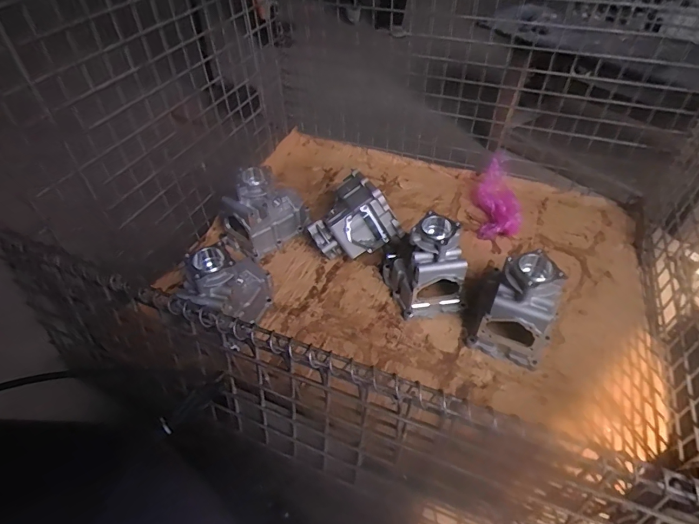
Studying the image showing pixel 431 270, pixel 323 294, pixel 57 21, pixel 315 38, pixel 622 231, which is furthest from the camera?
pixel 315 38

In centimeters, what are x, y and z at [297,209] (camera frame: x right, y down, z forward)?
(-14.7, -14.8, 120.4)

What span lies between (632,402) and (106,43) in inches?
47.63

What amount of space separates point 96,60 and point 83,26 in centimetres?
5.6

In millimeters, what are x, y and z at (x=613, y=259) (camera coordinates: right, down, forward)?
(698, -8, 1123)

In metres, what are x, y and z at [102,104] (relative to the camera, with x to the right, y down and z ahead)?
(-0.463, -0.296, 0.796)

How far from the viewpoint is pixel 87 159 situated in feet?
2.61

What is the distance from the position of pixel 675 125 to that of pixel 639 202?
0.22 metres

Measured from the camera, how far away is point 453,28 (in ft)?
3.65

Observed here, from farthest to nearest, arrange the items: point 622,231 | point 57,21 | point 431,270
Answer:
1. point 622,231
2. point 431,270
3. point 57,21

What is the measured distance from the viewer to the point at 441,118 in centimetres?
129.8

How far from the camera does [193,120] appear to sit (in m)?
1.06

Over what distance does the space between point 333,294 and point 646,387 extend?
69.5 centimetres

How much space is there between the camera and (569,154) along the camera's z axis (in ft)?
4.06

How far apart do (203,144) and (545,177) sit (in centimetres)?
100.8

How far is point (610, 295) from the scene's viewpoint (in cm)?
104.3

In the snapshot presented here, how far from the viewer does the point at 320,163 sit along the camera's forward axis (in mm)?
1556

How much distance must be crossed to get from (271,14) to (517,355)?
1.17 m

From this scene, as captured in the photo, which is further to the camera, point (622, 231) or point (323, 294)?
point (622, 231)

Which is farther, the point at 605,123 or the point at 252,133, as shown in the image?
the point at 252,133

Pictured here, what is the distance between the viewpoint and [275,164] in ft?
4.99

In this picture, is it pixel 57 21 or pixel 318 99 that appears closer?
pixel 57 21

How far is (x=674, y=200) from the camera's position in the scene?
3.472 ft
